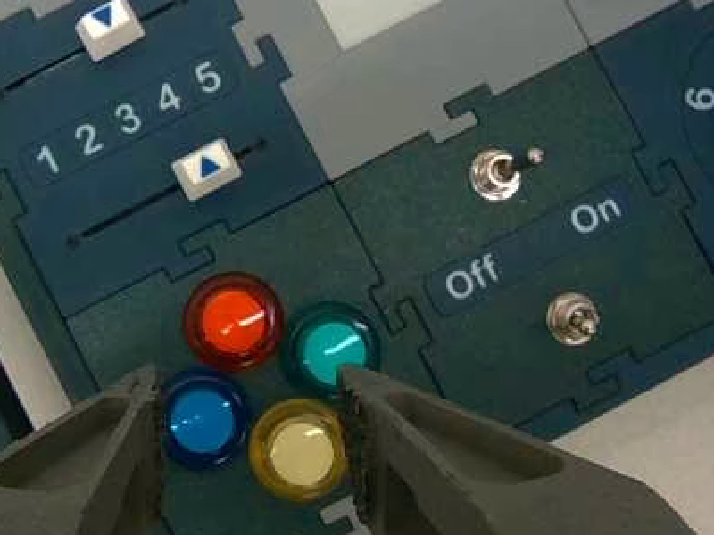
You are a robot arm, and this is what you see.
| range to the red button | 24.5 cm. |
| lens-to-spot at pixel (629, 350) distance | 27.9 cm. |
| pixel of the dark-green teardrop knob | Not in view. |
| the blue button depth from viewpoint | 24.3 cm. |
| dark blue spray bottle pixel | Not in this picture. |
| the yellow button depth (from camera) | 24.8 cm. |
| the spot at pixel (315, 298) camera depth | 25.9 cm. |
